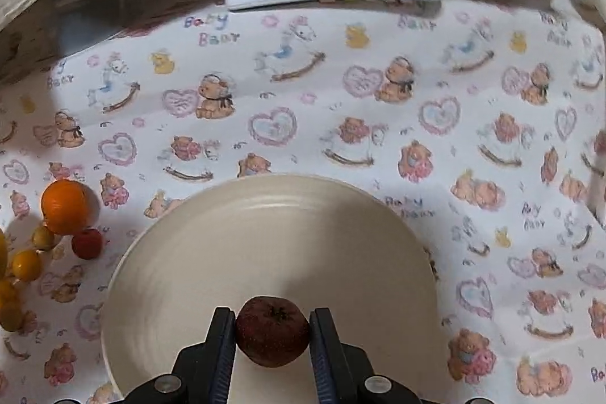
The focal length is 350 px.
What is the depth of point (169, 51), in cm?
21.0
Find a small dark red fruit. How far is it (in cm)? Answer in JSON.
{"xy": [274, 330], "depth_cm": 11.4}
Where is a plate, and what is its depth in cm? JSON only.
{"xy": [272, 242], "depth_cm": 23.7}
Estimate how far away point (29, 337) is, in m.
0.217
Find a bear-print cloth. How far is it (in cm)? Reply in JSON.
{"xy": [470, 139], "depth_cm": 24.3}
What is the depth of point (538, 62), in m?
0.193
